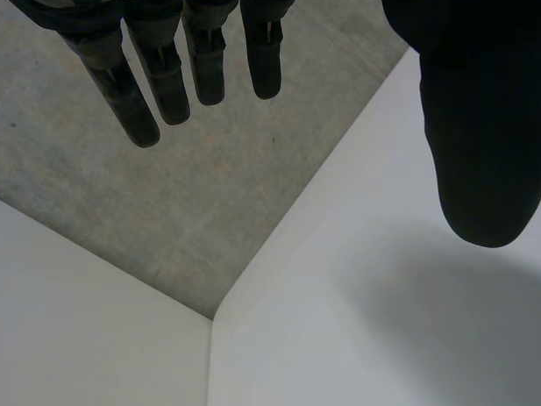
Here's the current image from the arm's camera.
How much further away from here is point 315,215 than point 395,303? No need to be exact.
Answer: 10 inches
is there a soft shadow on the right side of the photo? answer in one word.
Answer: yes
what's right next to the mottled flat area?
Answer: smooth white panels are next to it, meeting at a corner.
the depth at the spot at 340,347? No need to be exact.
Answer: 12 inches
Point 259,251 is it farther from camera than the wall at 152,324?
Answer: Yes
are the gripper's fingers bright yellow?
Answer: no, the gripper's fingers are black.
